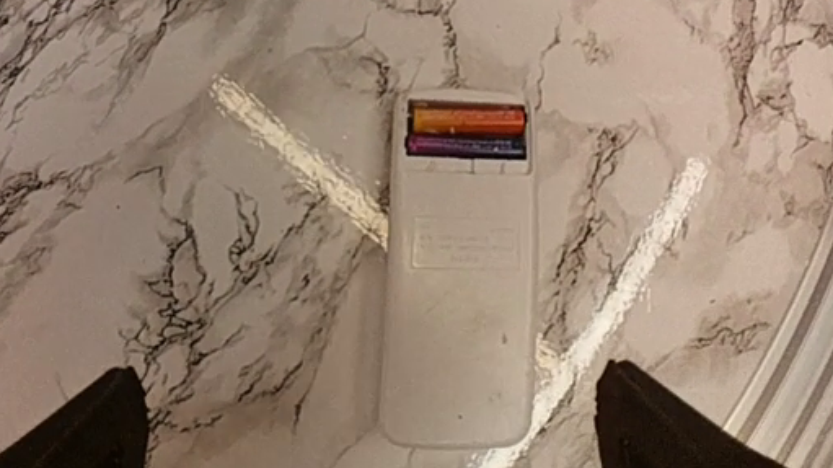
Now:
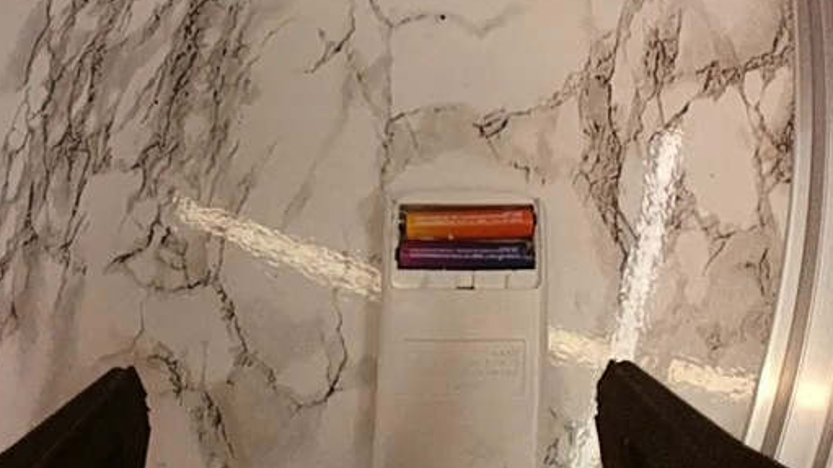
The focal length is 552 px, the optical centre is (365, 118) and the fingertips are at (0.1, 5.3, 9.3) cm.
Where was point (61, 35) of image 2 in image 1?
out of view
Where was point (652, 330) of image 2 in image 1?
[751, 177]
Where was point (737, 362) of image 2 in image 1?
[800, 234]
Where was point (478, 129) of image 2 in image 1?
out of view
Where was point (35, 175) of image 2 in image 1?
out of view
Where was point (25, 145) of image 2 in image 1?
out of view
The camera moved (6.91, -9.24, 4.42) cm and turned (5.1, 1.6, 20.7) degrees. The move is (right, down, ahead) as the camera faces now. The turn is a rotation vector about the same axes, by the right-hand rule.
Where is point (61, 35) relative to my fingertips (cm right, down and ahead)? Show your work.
Same point in image 1: out of view, so can't triangulate
Depth by eye ≈ 24.6 cm
Right of the camera ≈ -15.2 cm
Down from the camera ≈ -4.2 cm
From the fingertips = (right, down, depth) − fingertips = (-15.2, -4.2, 24.6) − (0.1, 5.3, 9.3) = (-15.3, -9.5, 15.3) cm
Would closing now pinch that exact spot? no
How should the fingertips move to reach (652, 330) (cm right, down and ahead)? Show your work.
Same point in image 1: (751, 177)
Lens distortion: too large to triangulate
Depth by eye ≈ 16.7 cm
Right of the camera ≈ 10.1 cm
Down from the camera ≈ 7.5 cm
From the fingertips = (right, down, depth) − fingertips = (10.1, 7.5, 16.7) − (0.1, 5.3, 9.3) = (10.0, 2.2, 7.4) cm
Would closing now pinch that exact spot? no
